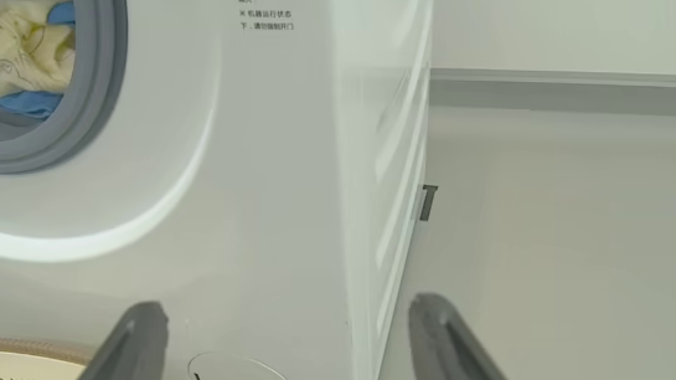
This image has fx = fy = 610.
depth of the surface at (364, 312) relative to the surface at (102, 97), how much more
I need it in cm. 9.0cm
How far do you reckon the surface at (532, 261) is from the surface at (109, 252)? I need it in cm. 50.6cm
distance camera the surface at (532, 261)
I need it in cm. 75.3cm
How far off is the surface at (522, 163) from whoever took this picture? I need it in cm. 91.5cm
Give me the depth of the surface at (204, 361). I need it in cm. 51.6cm
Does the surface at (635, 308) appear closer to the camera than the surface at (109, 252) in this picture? no
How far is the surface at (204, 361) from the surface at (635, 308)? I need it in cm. 47.1cm
